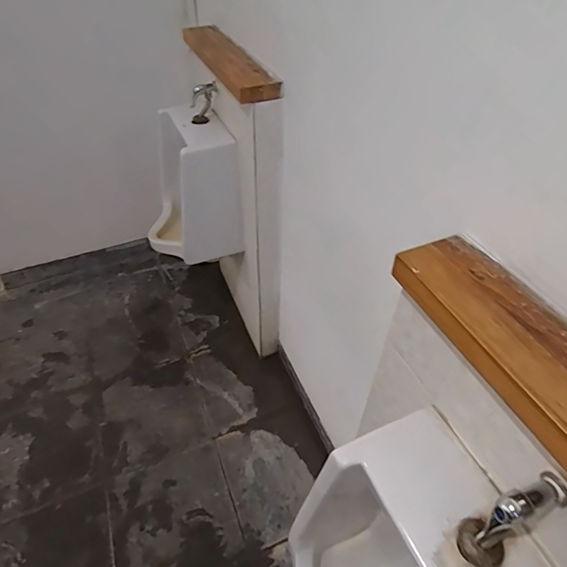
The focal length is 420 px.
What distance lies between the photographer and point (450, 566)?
0.50 metres

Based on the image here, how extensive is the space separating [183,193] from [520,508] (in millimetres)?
1170

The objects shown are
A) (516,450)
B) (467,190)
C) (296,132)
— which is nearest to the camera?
(516,450)

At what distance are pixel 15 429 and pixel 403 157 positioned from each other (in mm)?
1756

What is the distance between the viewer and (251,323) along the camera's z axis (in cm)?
169.7

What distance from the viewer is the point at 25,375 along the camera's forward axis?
1.80 m

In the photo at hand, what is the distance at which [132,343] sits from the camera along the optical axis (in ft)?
6.35

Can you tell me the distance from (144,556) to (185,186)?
1170 millimetres

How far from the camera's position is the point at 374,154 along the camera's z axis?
1.28m

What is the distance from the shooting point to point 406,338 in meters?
0.67

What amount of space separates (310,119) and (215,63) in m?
0.32

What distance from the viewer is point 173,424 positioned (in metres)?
1.67

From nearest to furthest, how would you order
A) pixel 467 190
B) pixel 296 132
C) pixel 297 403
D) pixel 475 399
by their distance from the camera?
pixel 475 399 → pixel 296 132 → pixel 467 190 → pixel 297 403

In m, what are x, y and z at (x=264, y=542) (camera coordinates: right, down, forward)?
(-0.062, 0.825, 1.392)

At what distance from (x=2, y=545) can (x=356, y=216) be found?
156.0 cm

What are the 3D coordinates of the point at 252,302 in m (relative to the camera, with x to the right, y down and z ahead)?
(-0.124, 0.071, 1.641)

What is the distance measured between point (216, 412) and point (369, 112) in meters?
1.24

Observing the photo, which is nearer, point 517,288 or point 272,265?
point 517,288

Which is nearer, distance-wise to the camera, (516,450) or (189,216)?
(516,450)

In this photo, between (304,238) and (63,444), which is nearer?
(304,238)

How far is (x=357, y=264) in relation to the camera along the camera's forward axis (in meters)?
1.44

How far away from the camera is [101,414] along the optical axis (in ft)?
5.53

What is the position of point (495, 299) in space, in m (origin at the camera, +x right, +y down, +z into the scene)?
(0.257, 0.018, 0.516)
